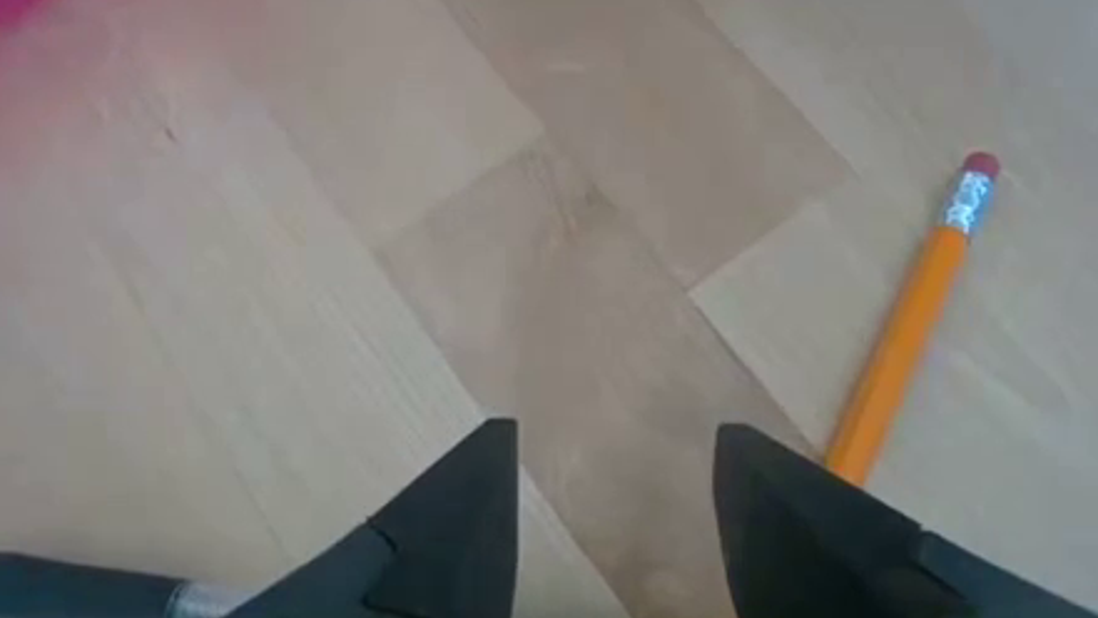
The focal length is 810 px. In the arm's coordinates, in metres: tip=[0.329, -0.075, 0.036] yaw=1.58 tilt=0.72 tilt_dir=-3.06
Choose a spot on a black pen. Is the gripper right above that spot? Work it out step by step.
Black pen: at (75, 591)
Spot straight below the gripper: (613, 517)
Gap right in the image ≈ -0.095 m
Gap up in the image ≈ -0.015 m
Image right, in the arm's axes = (cos(yaw), sin(yaw)) = (cos(1.58), sin(1.58)) = (-0.009, 1.000)
Image up, in the arm's axes = (-sin(yaw), cos(yaw)) = (-1.000, -0.009)
Move = gap right · image right + gap up · image up = -0.095 · (-0.009, 1.000) + (-0.015) · (-1.000, -0.009) = (0.016, -0.095) m
New position = tip + move = (0.329, -0.075) + (0.016, -0.095) = (0.345, -0.170) m
Length of the move = √(0.016² + (-0.095)²) = 0.096 m
Lined up (within 0.02 m)? 0.096 ≥ 0.02, so no
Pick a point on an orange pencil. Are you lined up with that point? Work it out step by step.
Orange pencil: at (900, 375)
Spot straight below the gripper: (613, 517)
Gap right in the image ≈ 0.055 m
Gap up in the image ≈ 0.025 m
Image right, in the arm's axes = (cos(yaw), sin(yaw)) = (cos(1.58), sin(1.58)) = (-0.009, 1.000)
Image up, in the arm's axes = (-sin(yaw), cos(yaw)) = (-1.000, -0.009)
Move = gap right · image right + gap up · image up = 0.055 · (-0.009, 1.000) + 0.025 · (-1.000, -0.009) = (-0.025, 0.055) m
New position = tip + move = (0.329, -0.075) + (-0.025, 0.055) = (0.304, -0.020) m
Length of the move = √((-0.025)² + 0.055²) = 0.060 m
Lined up (within 0.02 m)? 0.060 ≥ 0.02, so no
